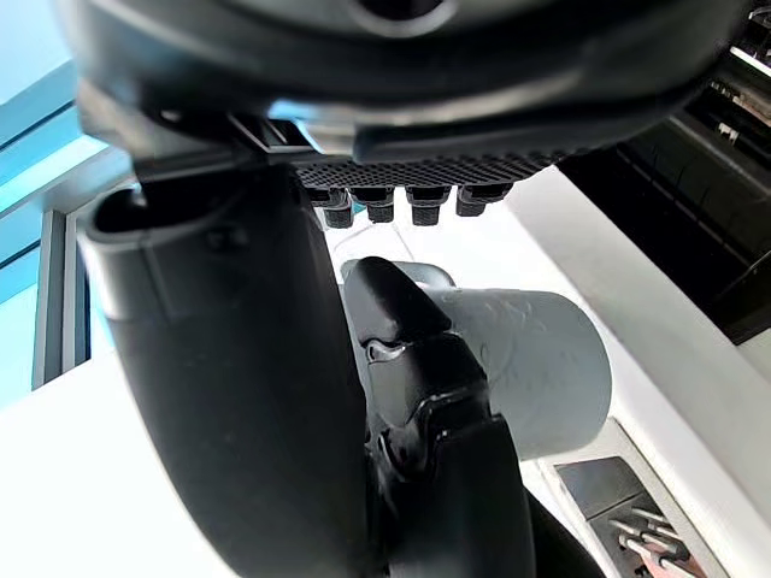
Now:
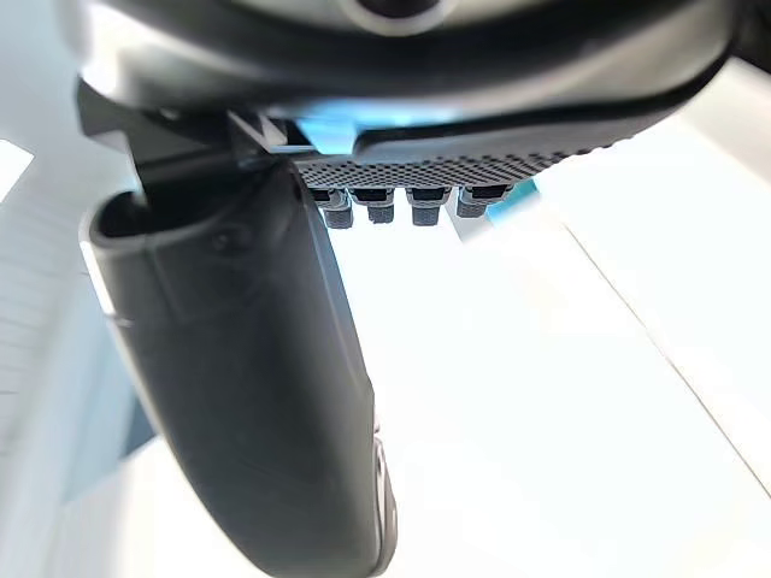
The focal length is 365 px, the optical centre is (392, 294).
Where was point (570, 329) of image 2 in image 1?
hidden
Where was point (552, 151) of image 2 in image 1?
on the gripper
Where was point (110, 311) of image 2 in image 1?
on the gripper
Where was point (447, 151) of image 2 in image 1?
on the gripper
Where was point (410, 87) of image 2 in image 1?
on the gripper
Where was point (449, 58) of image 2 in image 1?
on the gripper
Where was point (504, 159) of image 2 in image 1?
on the gripper
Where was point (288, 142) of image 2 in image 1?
on the gripper
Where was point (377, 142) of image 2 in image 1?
on the gripper
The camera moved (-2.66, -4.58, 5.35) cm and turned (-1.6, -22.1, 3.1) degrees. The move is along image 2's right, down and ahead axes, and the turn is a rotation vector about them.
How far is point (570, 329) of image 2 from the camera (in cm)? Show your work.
Same point in image 1: hidden, so can't triangulate
Depth by eye ≈ 70.9 cm
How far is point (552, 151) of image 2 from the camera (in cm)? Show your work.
Same point in image 1: it moves with the camera, so can't triangulate
Depth by eye ≈ 6.6 cm
